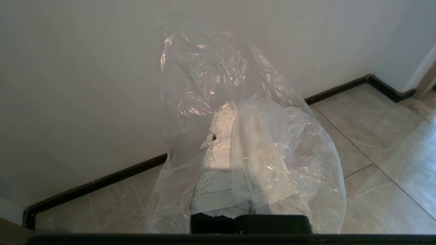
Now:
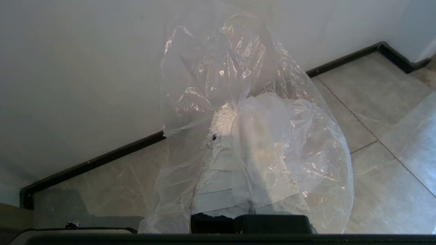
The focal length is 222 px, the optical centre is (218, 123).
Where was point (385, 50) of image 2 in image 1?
[373, 81]
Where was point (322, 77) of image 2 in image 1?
[316, 105]
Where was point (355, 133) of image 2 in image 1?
[350, 157]
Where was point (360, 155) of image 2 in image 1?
[357, 177]
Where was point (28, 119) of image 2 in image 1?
[44, 136]
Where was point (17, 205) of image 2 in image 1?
[19, 224]
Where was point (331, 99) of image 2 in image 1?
[326, 125]
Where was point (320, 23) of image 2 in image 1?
[310, 56]
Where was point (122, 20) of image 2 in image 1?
[138, 50]
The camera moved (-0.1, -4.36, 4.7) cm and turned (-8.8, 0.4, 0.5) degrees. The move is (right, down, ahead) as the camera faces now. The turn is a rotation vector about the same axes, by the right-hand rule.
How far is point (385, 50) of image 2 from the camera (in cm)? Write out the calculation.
Same point in image 1: (373, 81)
Lens distortion: small
Corrected for the turn = (373, 81) rotated by (8.8, -0.4, -0.5) degrees = (377, 43)
Shift in x = 377 - 385 = -8 px, too small to triangulate
Estimated depth: about 102.2 cm
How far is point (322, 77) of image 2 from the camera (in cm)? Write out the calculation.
Same point in image 1: (316, 105)
Lens distortion: small
Corrected for the turn = (316, 105) rotated by (8.8, -0.4, -0.5) degrees = (316, 69)
Shift in y = 69 - 77 = -8 px, too small to triangulate
Estimated depth: about 99.2 cm
